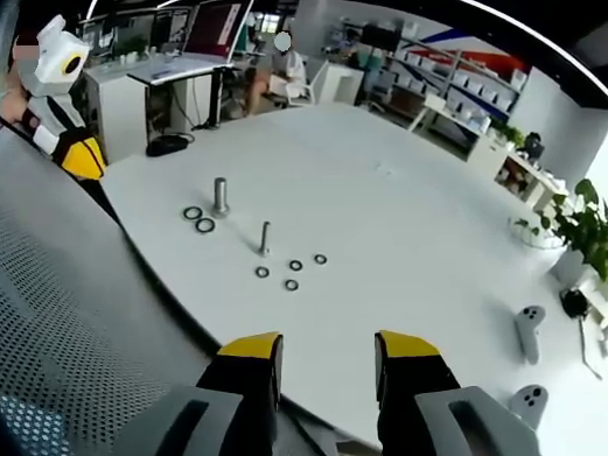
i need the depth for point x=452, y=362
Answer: approx. 27.2 centimeters
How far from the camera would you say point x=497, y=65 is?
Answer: approx. 326.6 centimeters
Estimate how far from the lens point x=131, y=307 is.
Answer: approx. 24.5 centimeters
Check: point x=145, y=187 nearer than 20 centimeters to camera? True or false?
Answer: false
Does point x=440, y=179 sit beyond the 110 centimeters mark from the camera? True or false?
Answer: false
